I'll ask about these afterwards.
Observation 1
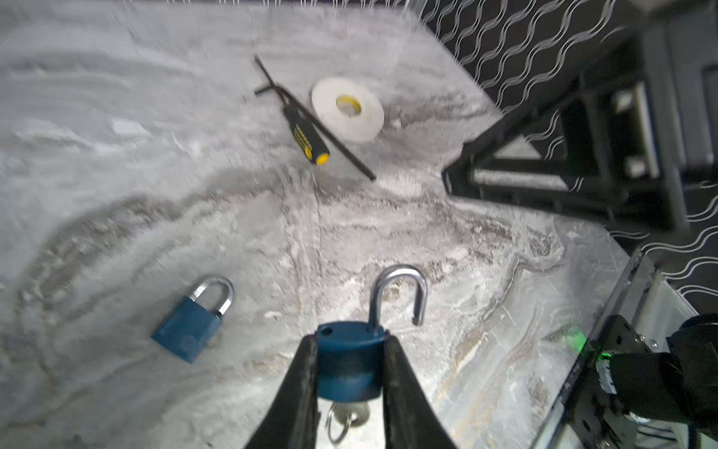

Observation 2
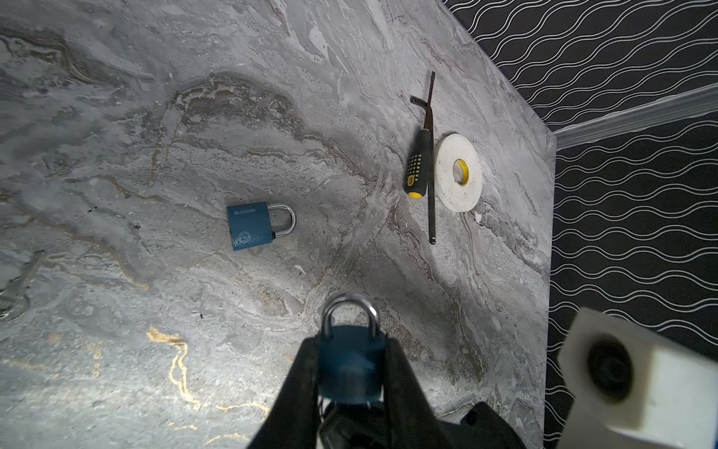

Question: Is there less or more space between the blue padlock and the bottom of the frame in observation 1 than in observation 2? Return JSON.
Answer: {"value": "less"}

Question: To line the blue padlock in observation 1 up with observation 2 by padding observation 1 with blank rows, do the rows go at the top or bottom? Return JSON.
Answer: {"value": "bottom"}

